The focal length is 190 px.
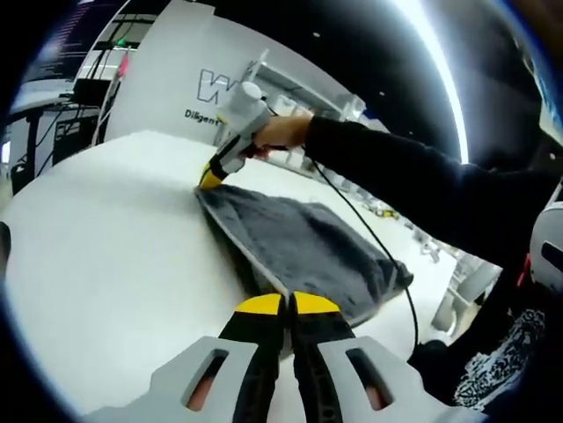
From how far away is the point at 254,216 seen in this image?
1.023 ft

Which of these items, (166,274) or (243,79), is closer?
(166,274)

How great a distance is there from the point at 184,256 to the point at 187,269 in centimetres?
1.9

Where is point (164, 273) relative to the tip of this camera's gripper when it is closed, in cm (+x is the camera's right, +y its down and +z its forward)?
(-10.1, 0.3, 0.6)

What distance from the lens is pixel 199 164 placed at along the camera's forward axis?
50.8cm

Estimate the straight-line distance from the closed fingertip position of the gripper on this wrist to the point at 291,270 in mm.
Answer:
95

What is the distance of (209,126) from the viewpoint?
2301 millimetres

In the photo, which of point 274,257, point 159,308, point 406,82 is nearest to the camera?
point 159,308

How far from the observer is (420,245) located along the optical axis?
90.4 cm

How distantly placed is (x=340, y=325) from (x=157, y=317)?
11.8 centimetres

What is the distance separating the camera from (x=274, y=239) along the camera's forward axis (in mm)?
272

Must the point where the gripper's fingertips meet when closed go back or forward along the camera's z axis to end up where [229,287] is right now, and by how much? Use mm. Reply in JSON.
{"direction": "forward", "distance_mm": 31}

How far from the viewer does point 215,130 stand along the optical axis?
2.37 metres

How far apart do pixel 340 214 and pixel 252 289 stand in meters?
0.57

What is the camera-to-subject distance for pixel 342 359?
5.5 cm

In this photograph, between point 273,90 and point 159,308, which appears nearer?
point 159,308

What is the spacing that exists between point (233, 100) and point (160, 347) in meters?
0.30

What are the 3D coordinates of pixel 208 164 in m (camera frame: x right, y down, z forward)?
(-0.149, -0.091, 0.336)

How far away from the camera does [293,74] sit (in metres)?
2.44

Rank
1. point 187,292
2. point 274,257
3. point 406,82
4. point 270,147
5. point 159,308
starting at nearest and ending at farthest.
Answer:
1. point 159,308
2. point 187,292
3. point 274,257
4. point 270,147
5. point 406,82

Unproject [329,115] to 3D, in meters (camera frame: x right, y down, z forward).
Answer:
(0.780, -1.669, 2.914)

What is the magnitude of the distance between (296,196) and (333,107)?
7.876 ft

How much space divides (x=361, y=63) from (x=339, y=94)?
770 millimetres

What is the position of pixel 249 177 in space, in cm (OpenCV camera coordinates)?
(-12.2, -11.4, 62.2)

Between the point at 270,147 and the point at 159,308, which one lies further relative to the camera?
the point at 270,147

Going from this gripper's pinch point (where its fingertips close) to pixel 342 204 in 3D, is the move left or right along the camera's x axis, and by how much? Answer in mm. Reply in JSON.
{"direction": "right", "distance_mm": 312}

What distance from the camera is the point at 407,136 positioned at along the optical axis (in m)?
3.78
